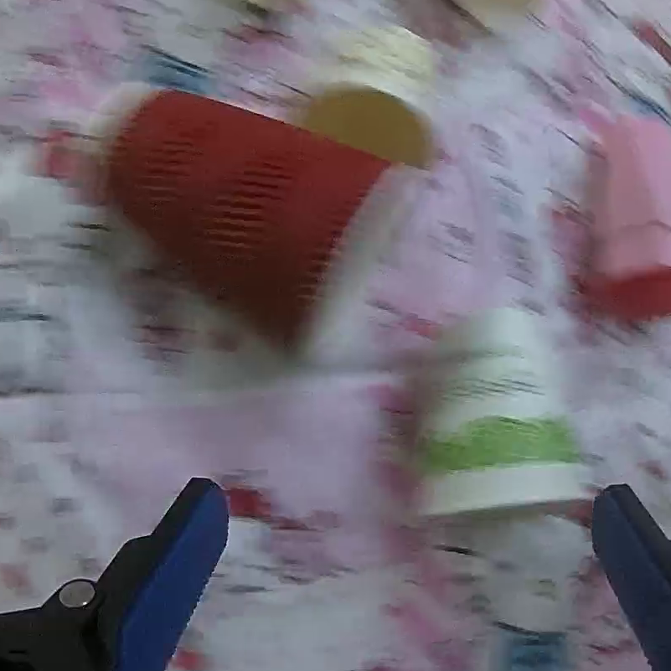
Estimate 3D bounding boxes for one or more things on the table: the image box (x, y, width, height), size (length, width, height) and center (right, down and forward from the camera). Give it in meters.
- red cup: [101, 90, 288, 255]; [0.110, 0.062, 0.075]; [-0.047, -0.049, 0.197] m
- white green paper cup: [417, 307, 172, 211]; [0.079, 0.058, 0.059]; [0.057, 0.032, 0.203] m

